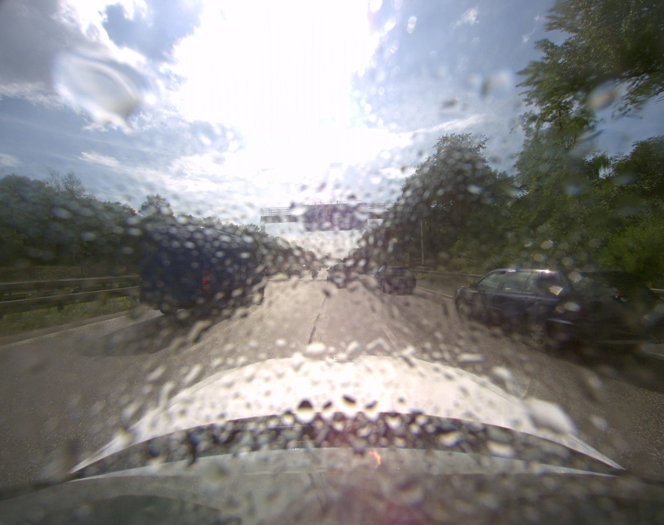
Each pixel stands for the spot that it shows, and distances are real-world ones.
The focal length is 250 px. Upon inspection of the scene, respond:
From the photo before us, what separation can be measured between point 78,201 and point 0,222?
9.33 m

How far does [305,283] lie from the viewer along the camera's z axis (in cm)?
1946

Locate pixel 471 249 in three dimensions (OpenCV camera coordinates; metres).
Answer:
(13.29, -1.11, 24.53)

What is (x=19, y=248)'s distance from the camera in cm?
4620

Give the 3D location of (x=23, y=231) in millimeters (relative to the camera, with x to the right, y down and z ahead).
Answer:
(-60237, -5652, 47812)

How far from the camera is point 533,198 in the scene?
2111cm

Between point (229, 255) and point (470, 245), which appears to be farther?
point (470, 245)

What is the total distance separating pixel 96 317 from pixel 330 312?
7.11 metres

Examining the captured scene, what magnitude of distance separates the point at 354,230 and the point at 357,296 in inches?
807

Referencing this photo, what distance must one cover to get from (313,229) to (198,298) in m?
24.8

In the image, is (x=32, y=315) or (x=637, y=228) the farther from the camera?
(x=637, y=228)

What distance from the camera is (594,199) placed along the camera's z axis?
625 inches

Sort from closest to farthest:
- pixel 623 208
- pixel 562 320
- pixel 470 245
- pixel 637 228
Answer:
pixel 562 320
pixel 637 228
pixel 623 208
pixel 470 245

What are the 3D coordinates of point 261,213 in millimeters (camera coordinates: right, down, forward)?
(-9412, -5910, 31191)

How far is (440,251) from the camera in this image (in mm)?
32143

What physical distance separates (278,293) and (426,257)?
22.8 m

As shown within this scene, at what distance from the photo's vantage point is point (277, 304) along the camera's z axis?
965 cm

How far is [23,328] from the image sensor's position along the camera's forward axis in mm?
5915

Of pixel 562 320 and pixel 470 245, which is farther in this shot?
pixel 470 245

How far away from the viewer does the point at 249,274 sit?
32.6 feet

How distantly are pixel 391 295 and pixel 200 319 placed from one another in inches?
321

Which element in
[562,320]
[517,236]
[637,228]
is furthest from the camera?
[517,236]

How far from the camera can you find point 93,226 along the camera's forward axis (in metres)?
42.6
